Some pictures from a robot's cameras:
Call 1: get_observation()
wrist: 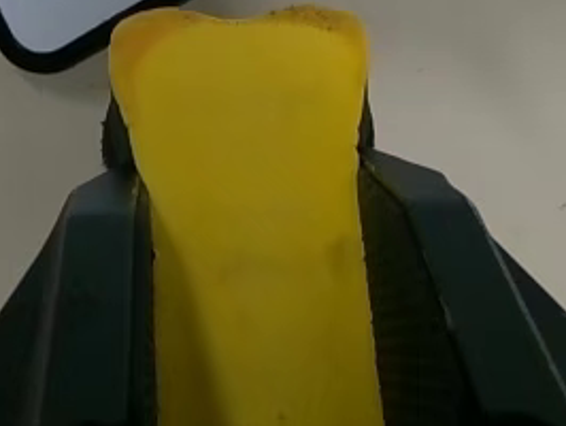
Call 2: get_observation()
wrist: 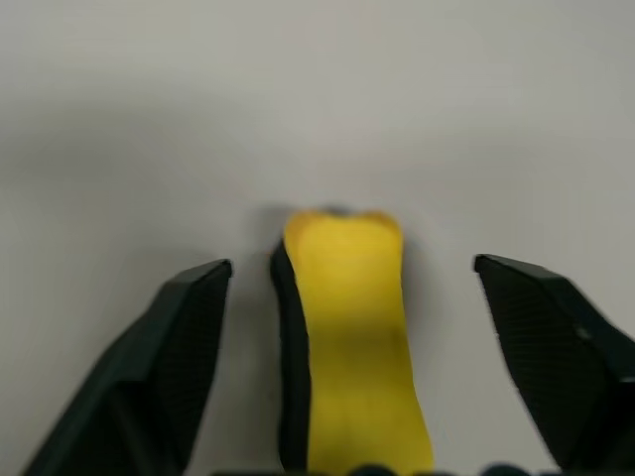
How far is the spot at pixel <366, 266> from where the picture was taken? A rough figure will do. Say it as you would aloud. twelve centimetres
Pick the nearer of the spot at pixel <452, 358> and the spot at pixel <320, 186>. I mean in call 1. the spot at pixel <452, 358>
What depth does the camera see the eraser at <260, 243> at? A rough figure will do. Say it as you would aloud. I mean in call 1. nine centimetres
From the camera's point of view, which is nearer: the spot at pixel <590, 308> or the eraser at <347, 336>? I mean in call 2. the spot at pixel <590, 308>
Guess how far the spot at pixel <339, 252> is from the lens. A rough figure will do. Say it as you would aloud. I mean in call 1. nine centimetres
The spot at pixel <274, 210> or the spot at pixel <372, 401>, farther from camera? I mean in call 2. the spot at pixel <274, 210>
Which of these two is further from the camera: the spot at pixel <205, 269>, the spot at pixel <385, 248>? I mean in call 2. the spot at pixel <385, 248>
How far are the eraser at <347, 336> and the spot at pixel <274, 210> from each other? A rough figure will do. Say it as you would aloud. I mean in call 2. five centimetres
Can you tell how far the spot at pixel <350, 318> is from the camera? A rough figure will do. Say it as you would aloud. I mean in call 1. nine centimetres
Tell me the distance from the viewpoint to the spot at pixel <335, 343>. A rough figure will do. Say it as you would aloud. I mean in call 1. nine centimetres
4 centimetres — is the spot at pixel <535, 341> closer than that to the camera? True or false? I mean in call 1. false
